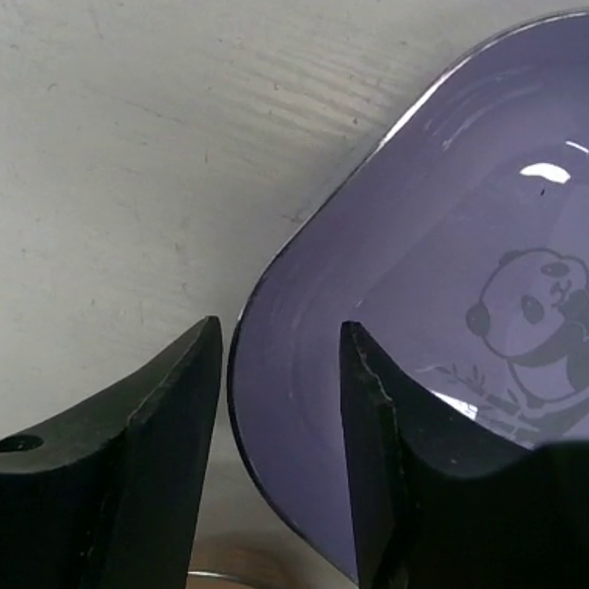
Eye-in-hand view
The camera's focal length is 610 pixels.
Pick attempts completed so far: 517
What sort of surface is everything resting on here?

A pale, scuffed flat surface

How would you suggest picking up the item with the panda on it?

Grip it gently by the rim and keep it level

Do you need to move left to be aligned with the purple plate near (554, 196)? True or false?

False.

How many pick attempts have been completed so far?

517 pick attempts

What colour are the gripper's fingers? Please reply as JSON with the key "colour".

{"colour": "black"}

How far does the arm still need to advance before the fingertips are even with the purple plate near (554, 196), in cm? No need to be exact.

About 4 cm.

